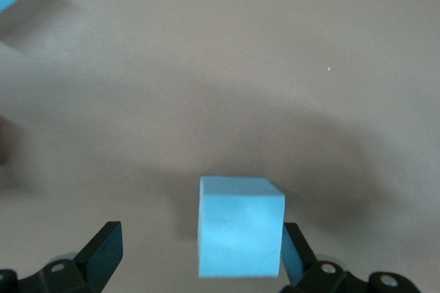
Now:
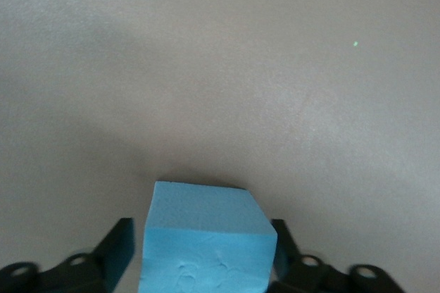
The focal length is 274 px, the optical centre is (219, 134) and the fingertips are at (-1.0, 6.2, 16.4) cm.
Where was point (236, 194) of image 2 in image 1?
[256, 179]
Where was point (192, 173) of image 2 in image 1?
[225, 170]
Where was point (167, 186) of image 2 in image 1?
[209, 179]
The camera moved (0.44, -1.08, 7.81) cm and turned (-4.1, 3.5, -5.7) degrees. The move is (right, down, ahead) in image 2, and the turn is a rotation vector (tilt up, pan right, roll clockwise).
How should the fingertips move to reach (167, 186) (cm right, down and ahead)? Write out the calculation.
Match in image 1: (209, 179)
Lens distortion: small
Without the rotation = (209, 179) rotated by (4.1, -3.5, 5.7) degrees = (189, 157)
Disparity in y = 157 - 186 = -29 px
Pixels from centre = 157 - 134 = 23 px
Depth = (focal length * move down - pixels from centre * move ahead) / disparity = (274 * (-1.08) - 23 * 7.81) / (-29) = (-295.92 - 179.63) / (-29) = -475.55 / (-29) = 16.4 cm
Right of the camera = (x - centre x) * depth / focal length = (167 - 219) * 16.4 / 274 = -3.1 cm
Down from the camera = (y - centre y) * depth / focal length = (186 - 134) * 16.4 / 274 = 3.1 cm
Offset = (right, down, depth) - fingertips = (-3.1, 3.1, 16.4) - (-1.0, 6.2, 16.4) = (-2.1, -3.1, 0.0) cm
Would closing now pinch that exact spot? no
